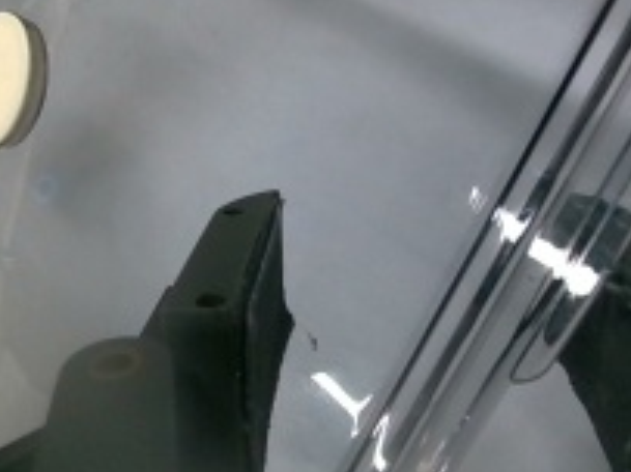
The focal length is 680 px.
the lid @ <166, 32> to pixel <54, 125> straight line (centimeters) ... 4.6
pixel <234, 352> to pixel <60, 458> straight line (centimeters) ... 2.1
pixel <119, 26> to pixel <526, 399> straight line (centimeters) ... 17.1
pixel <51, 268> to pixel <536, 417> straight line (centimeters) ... 13.7
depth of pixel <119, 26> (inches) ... 8.7
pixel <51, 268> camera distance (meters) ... 0.195
